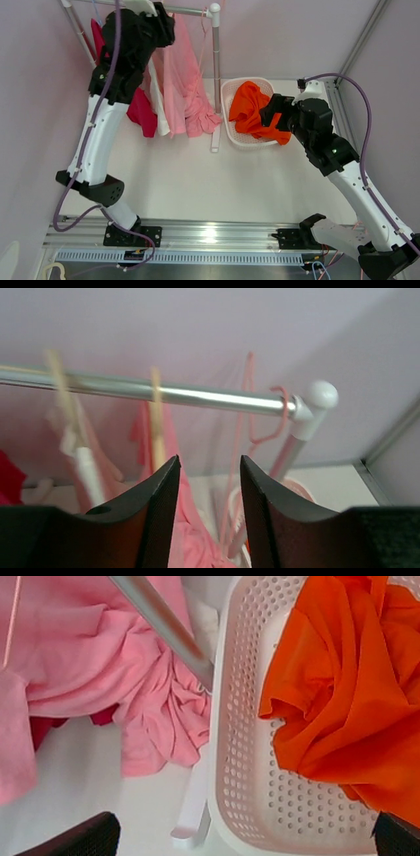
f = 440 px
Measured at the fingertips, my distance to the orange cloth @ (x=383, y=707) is 259 mm.
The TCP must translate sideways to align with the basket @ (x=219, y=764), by 29 mm left.
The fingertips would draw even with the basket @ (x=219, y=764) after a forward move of 191 mm.
